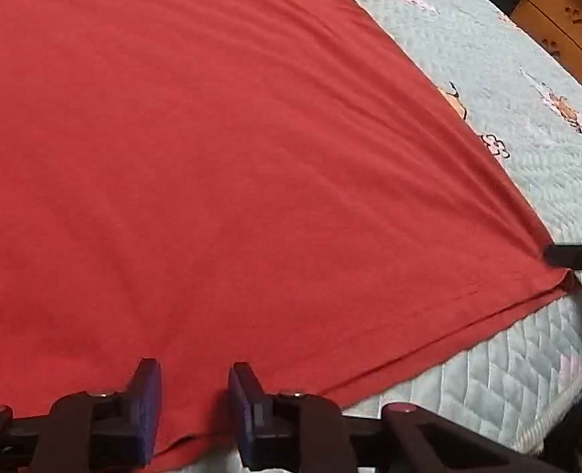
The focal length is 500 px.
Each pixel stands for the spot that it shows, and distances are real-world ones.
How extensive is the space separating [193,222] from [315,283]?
5.6cm

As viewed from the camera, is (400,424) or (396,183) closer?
(400,424)

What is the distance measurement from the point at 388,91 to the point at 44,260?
284mm

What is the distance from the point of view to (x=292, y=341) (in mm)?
184

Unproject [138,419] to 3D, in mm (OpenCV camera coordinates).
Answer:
(-32, 39, 98)

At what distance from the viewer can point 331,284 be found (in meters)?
0.211

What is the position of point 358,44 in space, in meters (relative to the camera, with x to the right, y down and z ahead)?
(0.061, -0.158, 0.395)

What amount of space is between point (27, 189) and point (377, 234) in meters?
0.161

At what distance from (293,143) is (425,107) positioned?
0.151 m

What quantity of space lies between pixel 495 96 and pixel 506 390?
401 mm

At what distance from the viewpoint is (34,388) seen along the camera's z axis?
13.0 cm

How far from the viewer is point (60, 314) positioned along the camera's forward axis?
0.148 meters

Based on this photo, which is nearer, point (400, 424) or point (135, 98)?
point (400, 424)

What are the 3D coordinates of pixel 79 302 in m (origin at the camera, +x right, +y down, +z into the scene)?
(-0.069, 0.022, 0.154)

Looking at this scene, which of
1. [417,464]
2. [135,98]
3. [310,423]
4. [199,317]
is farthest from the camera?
[135,98]

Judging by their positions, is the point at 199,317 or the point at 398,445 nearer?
the point at 398,445

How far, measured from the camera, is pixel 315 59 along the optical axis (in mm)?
347

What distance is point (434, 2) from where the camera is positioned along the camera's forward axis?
76.2cm

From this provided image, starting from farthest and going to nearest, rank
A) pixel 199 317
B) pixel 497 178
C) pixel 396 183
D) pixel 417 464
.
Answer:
pixel 497 178 > pixel 396 183 > pixel 199 317 > pixel 417 464

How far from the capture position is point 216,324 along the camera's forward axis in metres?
0.174

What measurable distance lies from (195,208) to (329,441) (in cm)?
13.3

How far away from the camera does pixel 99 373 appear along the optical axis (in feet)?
0.470

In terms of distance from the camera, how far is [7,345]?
0.436ft
